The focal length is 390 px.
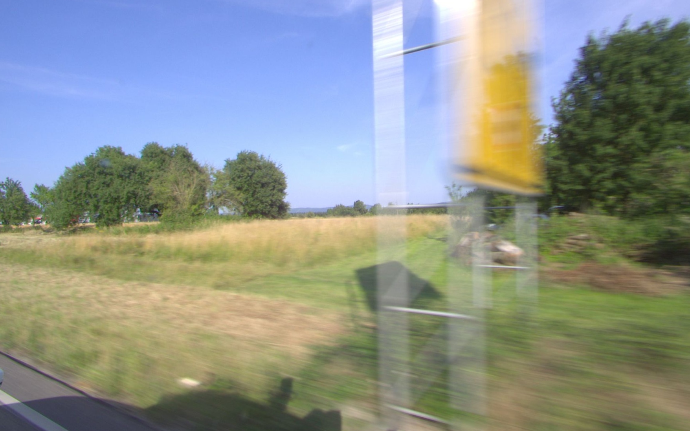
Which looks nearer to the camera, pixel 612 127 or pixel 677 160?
pixel 677 160

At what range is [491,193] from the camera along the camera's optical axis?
58.1ft

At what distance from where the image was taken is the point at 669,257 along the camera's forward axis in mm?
12694

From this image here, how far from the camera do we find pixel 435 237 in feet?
93.4

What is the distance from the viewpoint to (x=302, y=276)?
10.8 m

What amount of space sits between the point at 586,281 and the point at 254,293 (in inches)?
283

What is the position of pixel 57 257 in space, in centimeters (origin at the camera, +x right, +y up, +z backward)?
(-1107, -156, -1484)

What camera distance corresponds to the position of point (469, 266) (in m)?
12.1

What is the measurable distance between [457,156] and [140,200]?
154ft

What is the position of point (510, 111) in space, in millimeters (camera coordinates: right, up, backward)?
(1398, 840, -3269)

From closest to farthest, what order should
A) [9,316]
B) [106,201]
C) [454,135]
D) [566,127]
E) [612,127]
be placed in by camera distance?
1. [454,135]
2. [9,316]
3. [612,127]
4. [566,127]
5. [106,201]

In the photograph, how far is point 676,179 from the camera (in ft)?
50.1

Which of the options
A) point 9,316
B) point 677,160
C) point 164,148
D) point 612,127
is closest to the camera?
point 9,316

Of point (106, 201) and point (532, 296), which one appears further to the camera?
point (106, 201)

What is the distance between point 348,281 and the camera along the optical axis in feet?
33.3

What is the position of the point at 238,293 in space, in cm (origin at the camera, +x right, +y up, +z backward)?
(-239, -168, -861)

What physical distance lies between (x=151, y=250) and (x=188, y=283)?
23.1 ft

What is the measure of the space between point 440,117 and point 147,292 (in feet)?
28.3

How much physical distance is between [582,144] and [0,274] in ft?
74.4

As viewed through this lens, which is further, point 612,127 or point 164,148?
point 164,148

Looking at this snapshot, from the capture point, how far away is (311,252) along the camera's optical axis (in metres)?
12.8

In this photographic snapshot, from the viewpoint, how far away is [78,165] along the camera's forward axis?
4203 centimetres

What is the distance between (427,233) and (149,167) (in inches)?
1358
